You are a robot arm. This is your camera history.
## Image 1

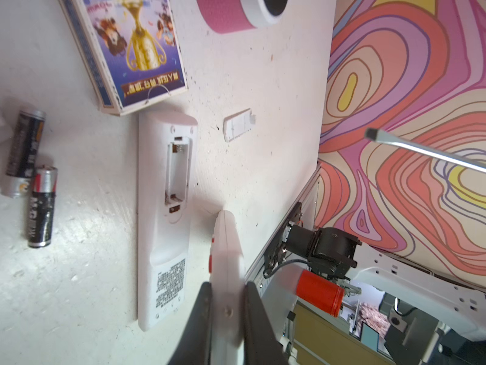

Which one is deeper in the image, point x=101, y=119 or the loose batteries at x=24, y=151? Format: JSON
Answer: {"estimate": "point x=101, y=119"}
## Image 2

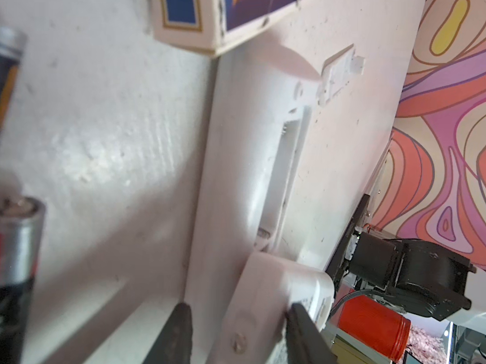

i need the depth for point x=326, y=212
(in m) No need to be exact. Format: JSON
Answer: {"estimate_m": 0.31}
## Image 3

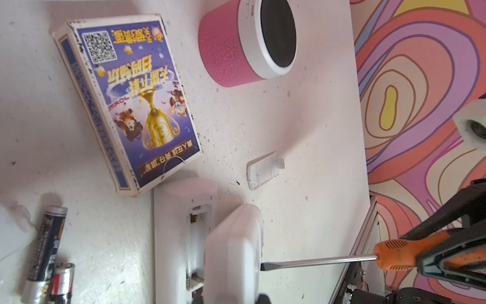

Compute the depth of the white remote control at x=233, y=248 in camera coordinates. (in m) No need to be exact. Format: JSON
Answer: {"estimate_m": 0.08}
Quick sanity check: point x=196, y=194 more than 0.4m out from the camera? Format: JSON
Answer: {"estimate": false}
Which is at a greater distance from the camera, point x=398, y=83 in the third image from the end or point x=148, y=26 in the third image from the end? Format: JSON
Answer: {"estimate": "point x=398, y=83 in the third image from the end"}
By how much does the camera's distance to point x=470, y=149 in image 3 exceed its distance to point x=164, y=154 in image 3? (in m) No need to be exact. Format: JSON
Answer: {"estimate_m": 0.40}
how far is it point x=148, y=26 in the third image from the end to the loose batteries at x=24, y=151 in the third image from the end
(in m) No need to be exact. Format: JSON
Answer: {"estimate_m": 0.09}
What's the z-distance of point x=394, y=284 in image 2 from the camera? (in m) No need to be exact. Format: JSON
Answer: {"estimate_m": 0.41}
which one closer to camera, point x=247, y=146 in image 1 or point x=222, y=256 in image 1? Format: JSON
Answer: {"estimate": "point x=222, y=256 in image 1"}
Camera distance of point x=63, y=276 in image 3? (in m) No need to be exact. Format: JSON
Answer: {"estimate_m": 0.12}
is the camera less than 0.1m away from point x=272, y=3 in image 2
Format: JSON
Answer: {"estimate": true}
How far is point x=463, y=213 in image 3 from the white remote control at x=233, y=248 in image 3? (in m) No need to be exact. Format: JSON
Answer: {"estimate_m": 0.24}
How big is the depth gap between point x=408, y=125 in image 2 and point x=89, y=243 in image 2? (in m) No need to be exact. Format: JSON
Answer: {"estimate_m": 0.56}
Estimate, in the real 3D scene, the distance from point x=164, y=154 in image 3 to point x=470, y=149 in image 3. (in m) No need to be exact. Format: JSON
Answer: {"estimate_m": 0.64}
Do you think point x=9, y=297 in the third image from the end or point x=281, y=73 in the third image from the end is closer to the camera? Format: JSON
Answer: {"estimate": "point x=9, y=297 in the third image from the end"}
